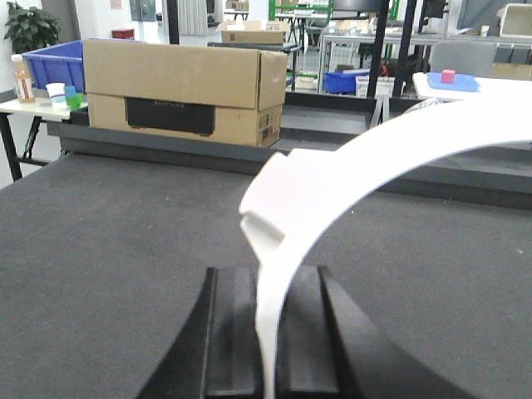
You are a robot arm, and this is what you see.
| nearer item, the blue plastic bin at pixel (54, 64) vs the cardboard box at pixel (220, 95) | The cardboard box. |
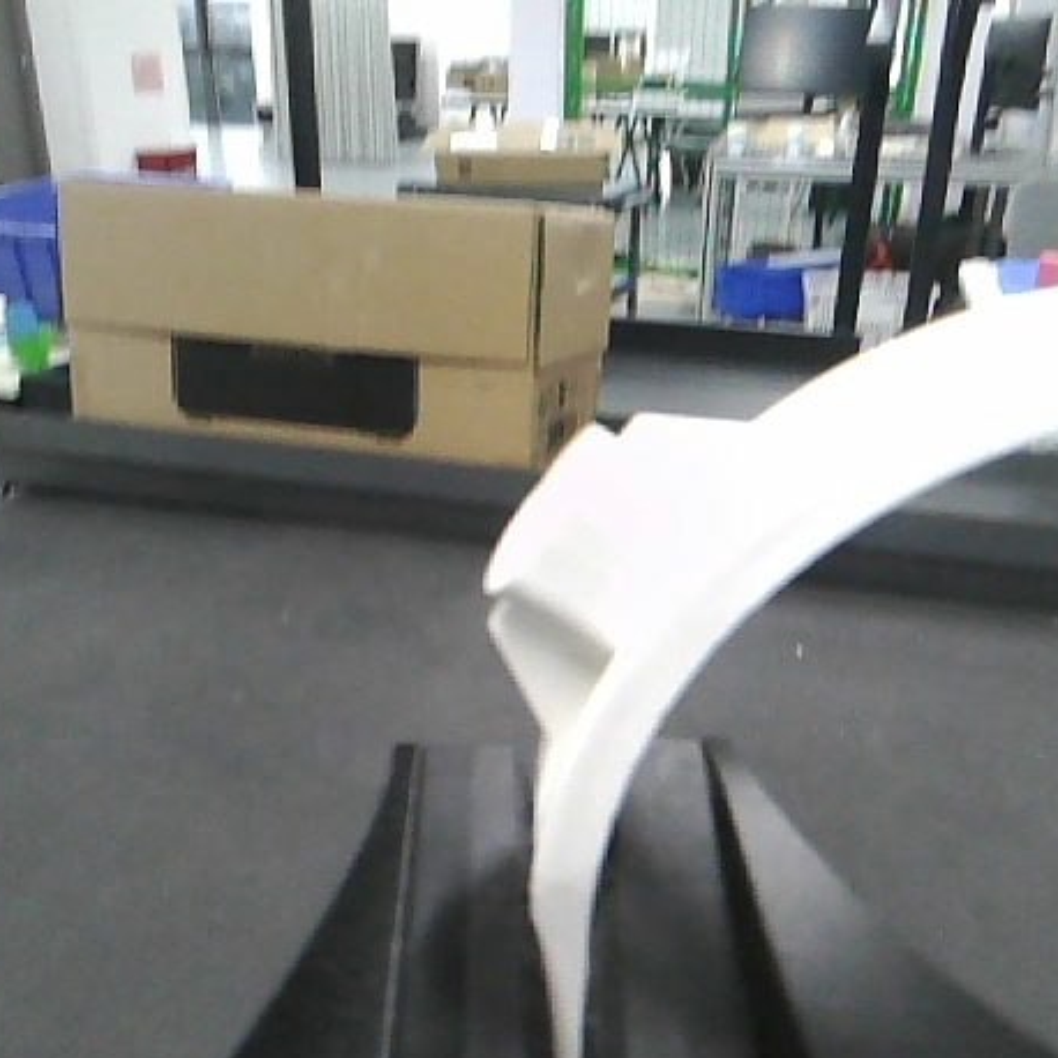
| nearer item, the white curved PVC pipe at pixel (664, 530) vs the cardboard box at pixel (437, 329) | The white curved PVC pipe. |
